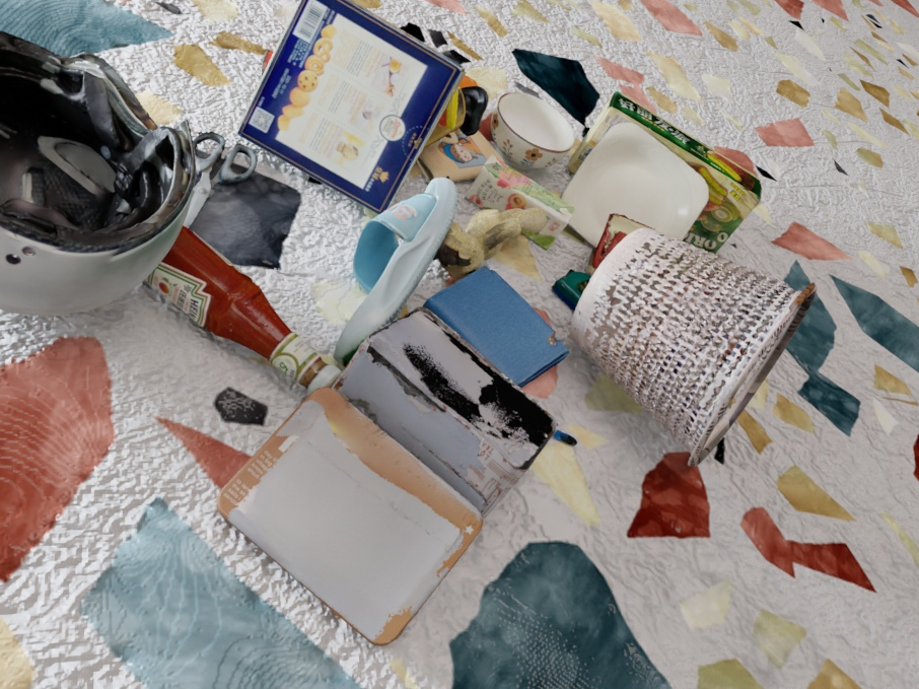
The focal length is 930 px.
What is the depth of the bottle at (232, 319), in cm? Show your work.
Edge pixels: (166, 254), (327, 386)
True span across the line of sight ≈ 18.5 cm
Span in the image = √((327 - 166)² + (386 - 254)²) = 208 px
Depth = focal length · true span / span in the image = 930 · 18.5 / 208 = 82.7 cm
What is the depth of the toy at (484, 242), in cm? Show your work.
Edge pixels: (445, 269), (542, 210)
True span across the line of sight ≈ 12.8 cm
Span in the image = √((542 - 445)² + (269 - 210)²) = 114 px
Depth = focal length · true span / span in the image = 930 · 12.8 / 114 = 104.4 cm
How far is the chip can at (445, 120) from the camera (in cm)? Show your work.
Edge pixels: (264, 66), (463, 108)
True span across the line of sight ≈ 22.9 cm
Span in the image = √((463 - 264)² + (108 - 66)²) = 203 px
Depth = focal length · true span / span in the image = 930 · 22.9 / 203 = 104.9 cm
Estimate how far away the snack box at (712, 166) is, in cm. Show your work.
Edge pixels: (588, 130), (741, 222)
True span across the line of sight ≈ 24.2 cm
Span in the image = √((741 - 588)² + (222 - 130)²) = 179 px
Depth = focal length · true span / span in the image = 930 · 24.2 / 179 = 125.7 cm
